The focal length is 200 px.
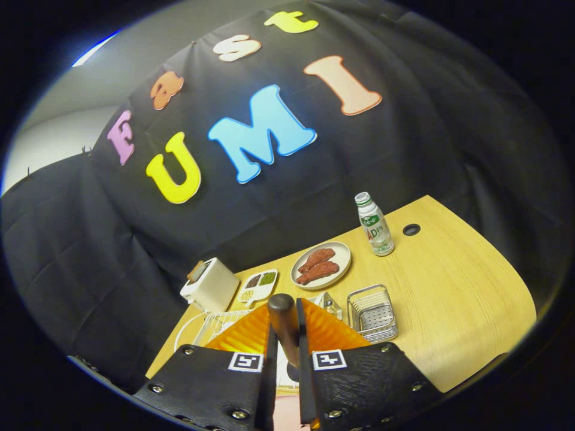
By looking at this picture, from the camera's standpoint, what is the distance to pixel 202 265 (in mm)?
674

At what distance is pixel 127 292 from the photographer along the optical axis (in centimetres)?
74.6

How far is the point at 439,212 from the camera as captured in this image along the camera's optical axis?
19.11 inches

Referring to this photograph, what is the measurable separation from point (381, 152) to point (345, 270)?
47.5 centimetres

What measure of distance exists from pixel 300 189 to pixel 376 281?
1.462 feet

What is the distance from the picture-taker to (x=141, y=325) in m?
0.697

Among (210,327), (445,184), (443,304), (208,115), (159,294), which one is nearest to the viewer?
(443,304)

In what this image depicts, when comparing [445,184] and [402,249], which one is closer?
[402,249]

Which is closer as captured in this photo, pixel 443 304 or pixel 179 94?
pixel 443 304

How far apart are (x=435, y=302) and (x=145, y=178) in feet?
3.937

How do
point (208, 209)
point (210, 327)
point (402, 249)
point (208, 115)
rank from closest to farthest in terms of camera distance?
point (402, 249)
point (210, 327)
point (208, 115)
point (208, 209)

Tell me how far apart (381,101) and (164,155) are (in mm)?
932

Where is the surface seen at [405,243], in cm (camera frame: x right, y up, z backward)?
(32.3, -8.6, -46.3)

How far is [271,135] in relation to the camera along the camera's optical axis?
2.142 ft

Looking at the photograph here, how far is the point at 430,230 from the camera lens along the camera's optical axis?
443mm

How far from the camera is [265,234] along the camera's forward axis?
0.796m

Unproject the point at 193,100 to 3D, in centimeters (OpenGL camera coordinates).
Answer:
(-40.2, 57.1, -63.1)

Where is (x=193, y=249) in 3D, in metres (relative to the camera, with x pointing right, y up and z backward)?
(-0.472, -0.193, -0.888)

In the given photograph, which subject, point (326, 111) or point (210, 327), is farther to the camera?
point (326, 111)

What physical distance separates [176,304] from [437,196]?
1526 mm

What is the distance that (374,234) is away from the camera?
0.444 m

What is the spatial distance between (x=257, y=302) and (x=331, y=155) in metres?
0.619

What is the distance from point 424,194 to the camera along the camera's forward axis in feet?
2.044
